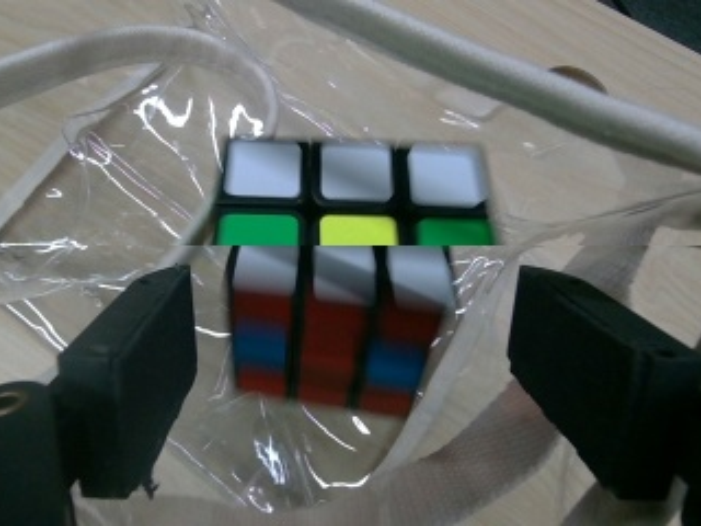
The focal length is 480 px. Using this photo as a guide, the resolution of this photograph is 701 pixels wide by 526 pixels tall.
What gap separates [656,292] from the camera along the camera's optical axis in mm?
281

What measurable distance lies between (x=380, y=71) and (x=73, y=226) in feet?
0.675

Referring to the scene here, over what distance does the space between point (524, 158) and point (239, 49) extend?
7.45 inches

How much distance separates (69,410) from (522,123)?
0.302 m

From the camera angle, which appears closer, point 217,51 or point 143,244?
point 143,244

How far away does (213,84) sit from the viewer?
0.286 metres

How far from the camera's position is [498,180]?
0.958ft

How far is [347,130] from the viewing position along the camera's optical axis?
0.288m

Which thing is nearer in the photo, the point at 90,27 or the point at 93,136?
the point at 93,136

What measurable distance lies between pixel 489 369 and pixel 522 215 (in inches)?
3.66

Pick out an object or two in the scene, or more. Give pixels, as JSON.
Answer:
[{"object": "cube", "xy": [342, 281]}, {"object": "clear bag", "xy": [121, 220]}]

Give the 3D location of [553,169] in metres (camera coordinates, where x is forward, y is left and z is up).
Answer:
(0.298, -0.122, 0.056)

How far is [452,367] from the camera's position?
0.254m

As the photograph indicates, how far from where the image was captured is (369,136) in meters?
0.288

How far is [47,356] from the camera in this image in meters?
0.230

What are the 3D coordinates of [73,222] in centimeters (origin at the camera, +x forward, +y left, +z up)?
(25.1, 15.3, 2.3)

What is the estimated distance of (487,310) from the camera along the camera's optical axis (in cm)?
26.6

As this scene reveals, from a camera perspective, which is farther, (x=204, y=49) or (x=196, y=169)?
(x=204, y=49)
